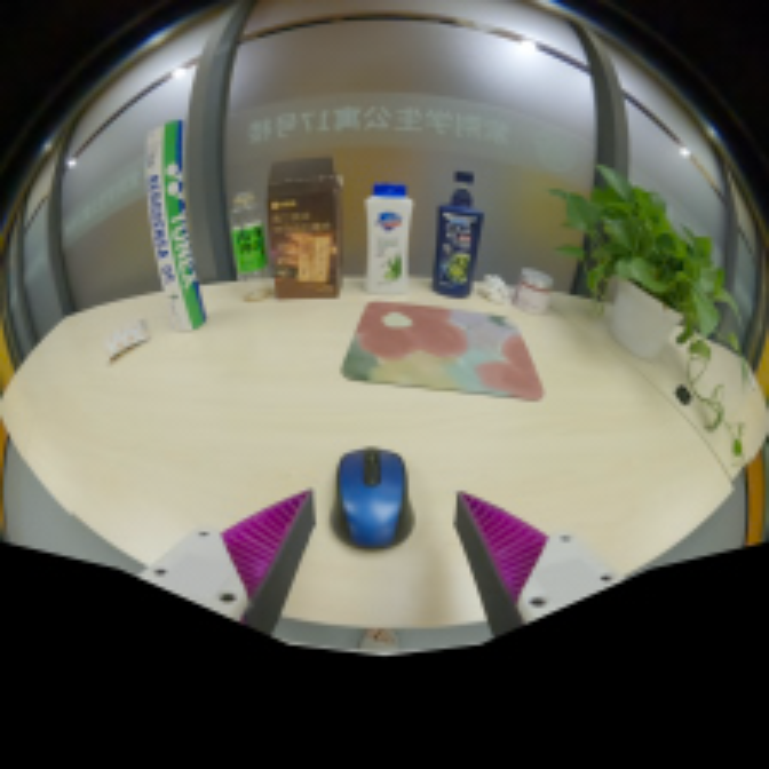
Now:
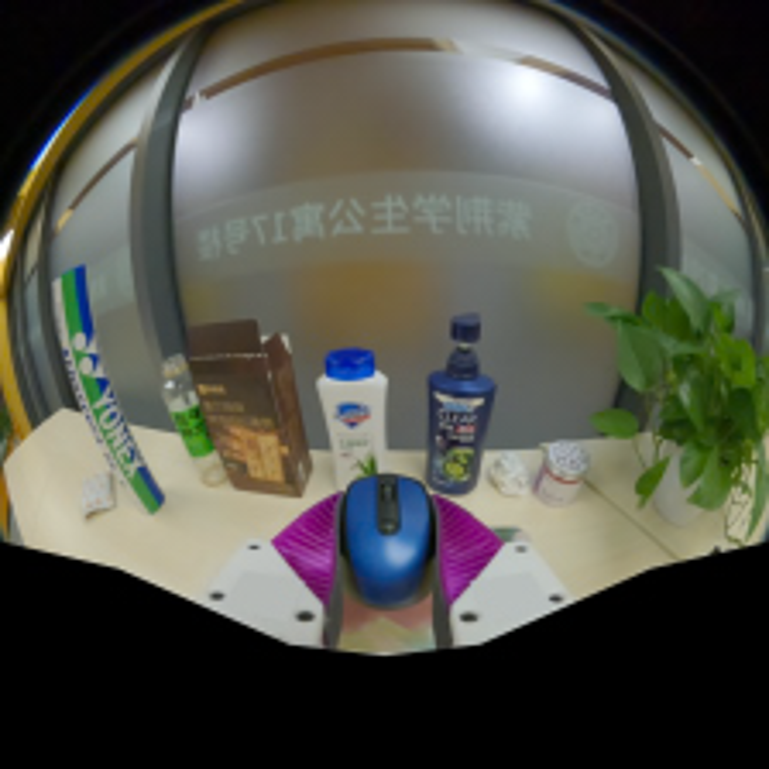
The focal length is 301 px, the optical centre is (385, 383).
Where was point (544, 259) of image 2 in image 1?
[516, 159]
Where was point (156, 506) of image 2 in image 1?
[200, 321]
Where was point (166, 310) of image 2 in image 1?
[212, 181]
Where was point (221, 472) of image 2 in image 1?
[265, 287]
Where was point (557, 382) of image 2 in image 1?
[527, 248]
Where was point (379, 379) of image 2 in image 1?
[408, 201]
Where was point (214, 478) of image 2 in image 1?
[257, 296]
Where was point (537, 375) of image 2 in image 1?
[511, 239]
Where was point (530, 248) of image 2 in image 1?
[506, 151]
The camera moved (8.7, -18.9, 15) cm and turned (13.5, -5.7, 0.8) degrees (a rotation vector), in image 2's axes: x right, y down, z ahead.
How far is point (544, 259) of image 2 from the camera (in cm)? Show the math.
Match in image 1: (516, 159)
Lens distortion: too large to triangulate
Depth ≈ 41.1 cm
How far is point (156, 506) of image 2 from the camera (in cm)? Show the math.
Match in image 1: (200, 321)
Lens distortion: too large to triangulate
Depth ≈ 34.1 cm
